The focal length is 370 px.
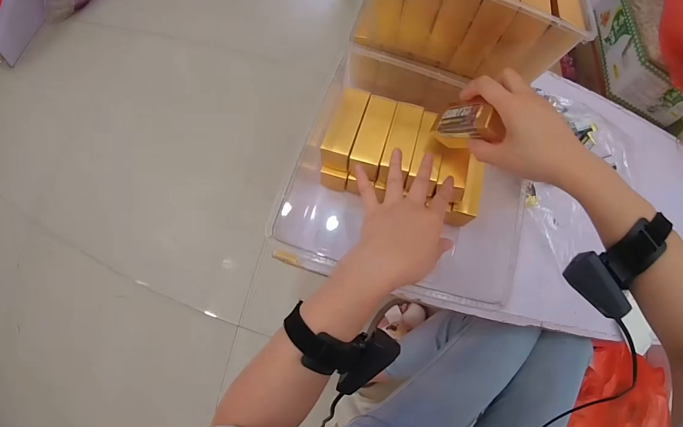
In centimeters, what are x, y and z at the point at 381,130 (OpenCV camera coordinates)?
(4.8, -10.0, 44.1)

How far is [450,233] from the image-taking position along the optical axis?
0.513 meters

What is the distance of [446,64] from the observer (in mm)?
421

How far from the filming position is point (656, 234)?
219 mm

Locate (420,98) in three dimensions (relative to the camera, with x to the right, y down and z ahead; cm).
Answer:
(10.9, -15.9, 49.1)

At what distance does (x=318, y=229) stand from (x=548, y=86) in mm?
479

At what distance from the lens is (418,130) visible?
1.456ft

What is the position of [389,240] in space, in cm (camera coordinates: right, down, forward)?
(4.1, 2.4, 31.9)

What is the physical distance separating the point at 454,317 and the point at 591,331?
0.788 feet

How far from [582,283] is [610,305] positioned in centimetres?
3.5

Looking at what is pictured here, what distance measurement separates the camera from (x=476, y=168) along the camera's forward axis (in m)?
0.479

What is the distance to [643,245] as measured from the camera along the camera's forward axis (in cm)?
22.6

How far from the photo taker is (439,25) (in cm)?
35.3

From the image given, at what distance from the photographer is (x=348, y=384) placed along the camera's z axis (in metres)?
0.334

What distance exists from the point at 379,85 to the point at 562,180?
300 millimetres

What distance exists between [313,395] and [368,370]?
57 millimetres

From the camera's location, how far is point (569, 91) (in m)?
0.581
